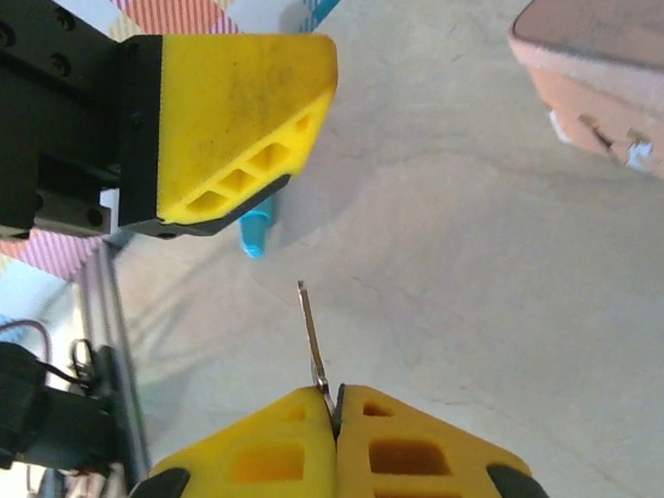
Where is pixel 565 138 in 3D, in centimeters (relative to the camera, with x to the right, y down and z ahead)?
(14.4, -6.8, 28.9)

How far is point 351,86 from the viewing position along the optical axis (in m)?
0.47

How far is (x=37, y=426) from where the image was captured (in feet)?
1.24

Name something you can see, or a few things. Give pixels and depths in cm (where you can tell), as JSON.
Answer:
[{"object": "key", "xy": [311, 335]}, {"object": "bare bench", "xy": [466, 250], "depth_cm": 30.1}]

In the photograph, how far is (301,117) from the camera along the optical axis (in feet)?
0.39

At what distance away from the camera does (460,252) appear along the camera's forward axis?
30.3 cm

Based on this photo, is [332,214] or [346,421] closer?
[346,421]

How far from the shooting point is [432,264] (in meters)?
0.31

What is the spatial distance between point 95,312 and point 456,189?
0.47m

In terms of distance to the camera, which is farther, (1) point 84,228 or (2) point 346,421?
(1) point 84,228

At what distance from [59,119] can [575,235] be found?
0.824ft

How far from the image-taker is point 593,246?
0.25m

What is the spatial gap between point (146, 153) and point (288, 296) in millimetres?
254

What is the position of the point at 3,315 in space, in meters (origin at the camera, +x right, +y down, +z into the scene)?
(-0.477, 0.096, 0.678)

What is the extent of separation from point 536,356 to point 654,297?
0.201 feet

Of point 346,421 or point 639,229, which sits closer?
point 346,421

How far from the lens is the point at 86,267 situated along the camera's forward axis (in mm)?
675

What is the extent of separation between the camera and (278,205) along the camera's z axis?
1.480ft
